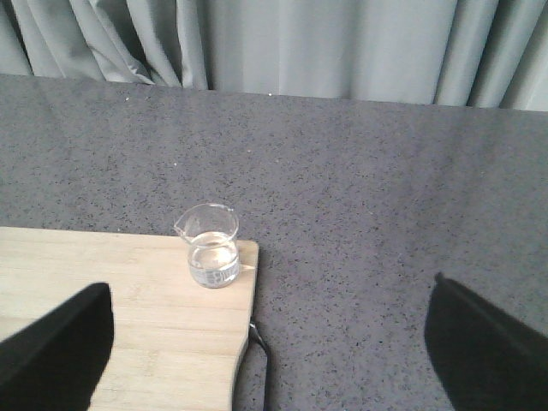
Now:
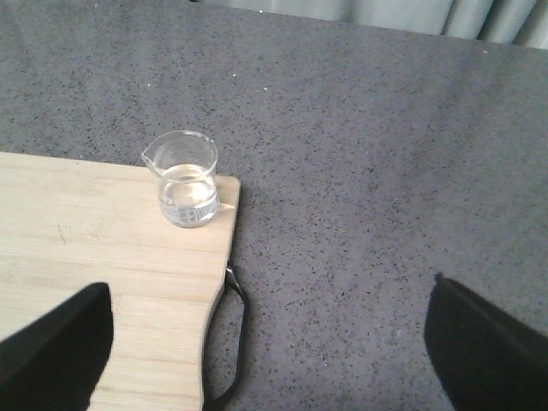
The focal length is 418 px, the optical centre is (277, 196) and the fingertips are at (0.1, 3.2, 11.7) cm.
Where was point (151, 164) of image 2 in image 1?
[182, 233]
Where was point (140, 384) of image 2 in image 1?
out of view
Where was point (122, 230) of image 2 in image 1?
[157, 293]
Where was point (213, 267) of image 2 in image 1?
[238, 323]
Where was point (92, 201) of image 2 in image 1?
[130, 269]
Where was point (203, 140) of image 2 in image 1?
[225, 210]
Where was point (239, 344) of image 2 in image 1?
[264, 394]
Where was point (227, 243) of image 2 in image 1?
[249, 301]
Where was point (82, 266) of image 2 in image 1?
[123, 327]
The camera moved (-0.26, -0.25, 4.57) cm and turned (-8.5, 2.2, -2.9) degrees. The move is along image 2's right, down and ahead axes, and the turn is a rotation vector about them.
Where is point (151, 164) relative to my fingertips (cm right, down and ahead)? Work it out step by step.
Match in image 1: (182, 233)
Lens distortion: small
Corrected for the turn = (182, 233) rotated by (8.5, -2.2, 2.9) degrees = (165, 166)
Disparity in x = 165 - 151 = 14 px
Pixels from centre = 165 - 277 = -112 px
Depth = (focal length * move right - pixels from centre * move ahead) / disparity = (418 * (-0.26) - (-112) * 4.57) / 14 = (-108.68 - (-511.84)) / 14 = 403.16 / 14 = 28.8 cm
Right of the camera = (x - centre x) * depth / focal length = (151 - 277) * 28.8 / 418 = -8.7 cm
Down from the camera = (y - centre y) * depth / focal length = (164 - 196) * 28.8 / 418 = -2.2 cm
Offset = (right, down, depth) - fingertips = (-8.7, -2.2, 28.8) - (0.1, 3.2, 11.7) = (-8.8, -5.4, 17.1) cm
Between the fingers? no
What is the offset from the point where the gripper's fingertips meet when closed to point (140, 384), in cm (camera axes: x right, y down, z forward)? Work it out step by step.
Match in image 1: out of view, so can't triangulate
Depth ~ 25.1 cm
Right of the camera ~ -8.1 cm
Down from the camera ~ 11.1 cm
Offset = (right, down, depth) - fingertips = (-8.1, 11.1, 25.1) - (0.1, 3.2, 11.7) = (-8.2, 7.9, 13.4) cm
Between the fingers? no
